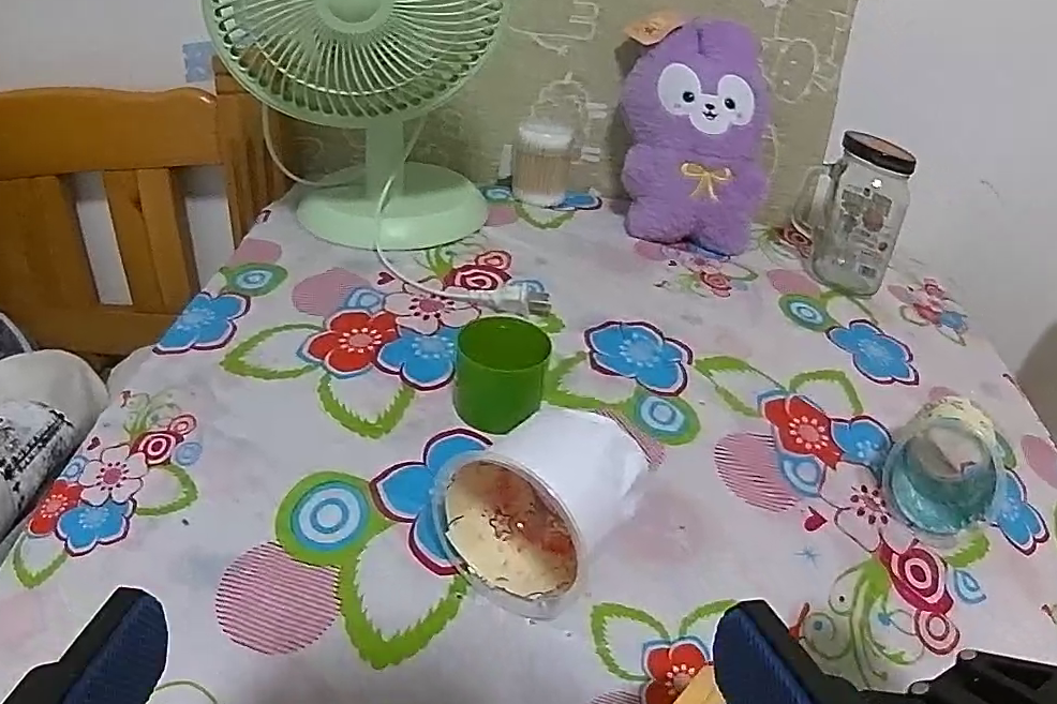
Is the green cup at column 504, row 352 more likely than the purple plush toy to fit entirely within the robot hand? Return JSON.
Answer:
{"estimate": "yes"}
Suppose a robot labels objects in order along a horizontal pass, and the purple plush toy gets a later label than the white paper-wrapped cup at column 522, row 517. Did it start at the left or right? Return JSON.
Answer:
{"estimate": "left"}
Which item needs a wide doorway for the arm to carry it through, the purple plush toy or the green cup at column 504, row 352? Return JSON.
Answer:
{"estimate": "the purple plush toy"}
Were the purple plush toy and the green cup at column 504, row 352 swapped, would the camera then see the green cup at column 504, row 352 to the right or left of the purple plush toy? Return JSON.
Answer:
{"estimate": "right"}
